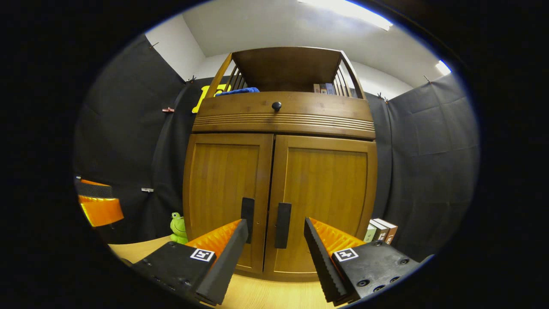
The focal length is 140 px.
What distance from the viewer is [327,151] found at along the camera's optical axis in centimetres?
32.3

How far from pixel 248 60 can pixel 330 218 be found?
2.941 ft

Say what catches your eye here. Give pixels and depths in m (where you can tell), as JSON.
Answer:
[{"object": "floor", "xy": [279, 296]}, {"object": "wooden double-door shoe cabinet", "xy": [281, 128], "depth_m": 0.341}, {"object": "green frog toy", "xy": [176, 227], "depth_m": 0.400}, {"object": "round knob", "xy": [276, 105], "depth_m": 0.337}]

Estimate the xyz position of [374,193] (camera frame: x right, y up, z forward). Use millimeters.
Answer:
(256, -104, 278)

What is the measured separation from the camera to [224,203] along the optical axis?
33.4 cm

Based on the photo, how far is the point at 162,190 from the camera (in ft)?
2.30

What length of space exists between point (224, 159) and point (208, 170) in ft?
0.20

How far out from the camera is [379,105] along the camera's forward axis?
905mm

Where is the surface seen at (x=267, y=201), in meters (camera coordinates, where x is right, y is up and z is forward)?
(-0.019, -0.126, 0.328)

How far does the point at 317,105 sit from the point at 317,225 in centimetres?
33.5

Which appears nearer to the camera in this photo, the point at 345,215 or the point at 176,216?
the point at 345,215

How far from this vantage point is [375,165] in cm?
28.9

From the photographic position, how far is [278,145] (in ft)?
1.12

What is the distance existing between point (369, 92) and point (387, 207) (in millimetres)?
1228

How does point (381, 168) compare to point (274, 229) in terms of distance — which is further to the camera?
point (381, 168)

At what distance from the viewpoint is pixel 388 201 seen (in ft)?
2.51

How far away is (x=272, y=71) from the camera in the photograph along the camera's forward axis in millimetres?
672

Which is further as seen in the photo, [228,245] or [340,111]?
[340,111]
